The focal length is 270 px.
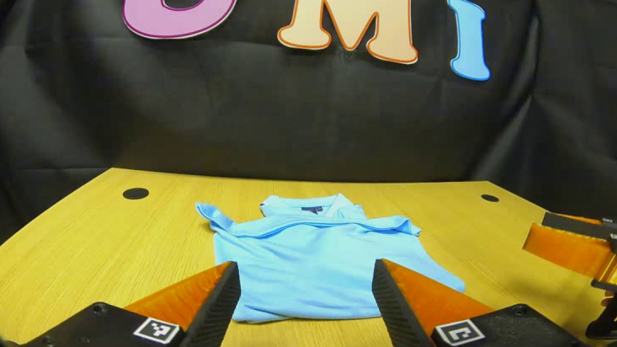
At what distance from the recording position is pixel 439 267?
299mm

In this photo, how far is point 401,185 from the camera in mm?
618

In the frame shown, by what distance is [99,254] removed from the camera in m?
0.254

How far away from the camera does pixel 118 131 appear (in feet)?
1.601

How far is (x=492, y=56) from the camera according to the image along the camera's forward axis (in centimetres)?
57.6

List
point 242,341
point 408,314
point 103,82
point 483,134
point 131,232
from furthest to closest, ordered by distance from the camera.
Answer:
point 483,134 → point 103,82 → point 131,232 → point 242,341 → point 408,314

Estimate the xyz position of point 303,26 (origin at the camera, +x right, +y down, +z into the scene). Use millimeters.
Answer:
(-12, -346, 484)

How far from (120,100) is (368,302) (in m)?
0.616

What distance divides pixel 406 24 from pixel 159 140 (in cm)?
63.9

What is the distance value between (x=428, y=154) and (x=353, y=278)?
0.470 meters

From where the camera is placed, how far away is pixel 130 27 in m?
0.412

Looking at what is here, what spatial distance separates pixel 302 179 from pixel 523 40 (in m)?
0.899

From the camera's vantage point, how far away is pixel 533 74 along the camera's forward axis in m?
0.621

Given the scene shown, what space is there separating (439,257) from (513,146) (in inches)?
25.41

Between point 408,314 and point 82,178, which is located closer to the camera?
point 408,314

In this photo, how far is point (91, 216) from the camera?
12.89 inches

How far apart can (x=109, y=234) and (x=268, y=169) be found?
0.359 m

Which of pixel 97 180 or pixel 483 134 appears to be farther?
pixel 483 134

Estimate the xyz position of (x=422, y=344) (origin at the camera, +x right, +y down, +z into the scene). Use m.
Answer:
(0.039, 0.068, 0.069)

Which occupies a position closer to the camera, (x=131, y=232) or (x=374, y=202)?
(x=131, y=232)

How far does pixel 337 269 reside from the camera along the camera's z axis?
30.4 cm

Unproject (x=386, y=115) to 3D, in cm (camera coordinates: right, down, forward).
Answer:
(17.8, -14.7, 58.1)

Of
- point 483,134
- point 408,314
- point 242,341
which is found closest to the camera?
point 408,314
